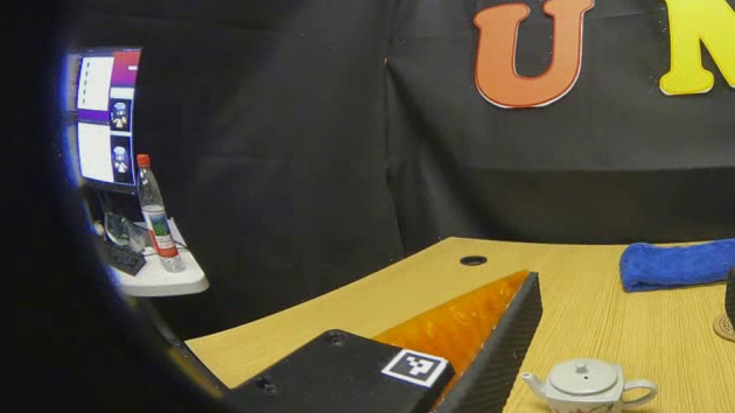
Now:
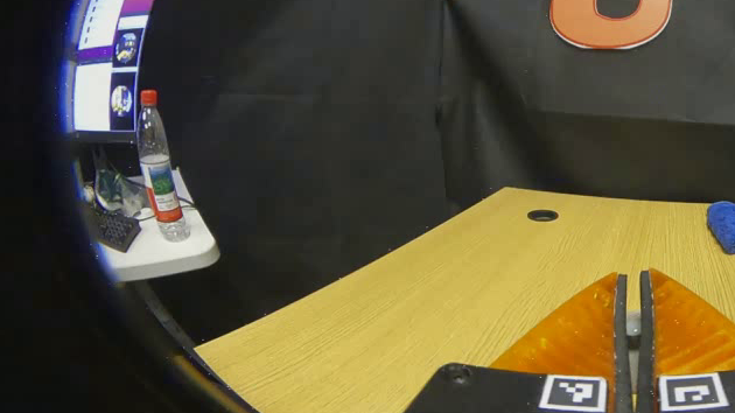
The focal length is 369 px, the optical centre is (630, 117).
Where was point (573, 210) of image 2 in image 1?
[501, 255]
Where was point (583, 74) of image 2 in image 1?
[507, 132]
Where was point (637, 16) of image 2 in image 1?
[551, 74]
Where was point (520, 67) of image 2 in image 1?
[454, 127]
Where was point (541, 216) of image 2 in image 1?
[472, 261]
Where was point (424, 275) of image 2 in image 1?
[362, 310]
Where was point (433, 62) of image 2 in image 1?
[381, 125]
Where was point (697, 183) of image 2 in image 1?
[621, 227]
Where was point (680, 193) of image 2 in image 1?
[607, 236]
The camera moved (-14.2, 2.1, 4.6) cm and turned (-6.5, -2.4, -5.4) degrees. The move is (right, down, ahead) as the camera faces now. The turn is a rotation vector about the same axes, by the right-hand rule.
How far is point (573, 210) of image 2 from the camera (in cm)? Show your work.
Match in image 1: (501, 255)
Lens distortion: too large to triangulate
Depth by eye ≈ 62.5 cm
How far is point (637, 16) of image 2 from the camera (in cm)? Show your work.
Match in image 1: (551, 74)
Lens distortion: too large to triangulate
Depth by eye ≈ 74.3 cm
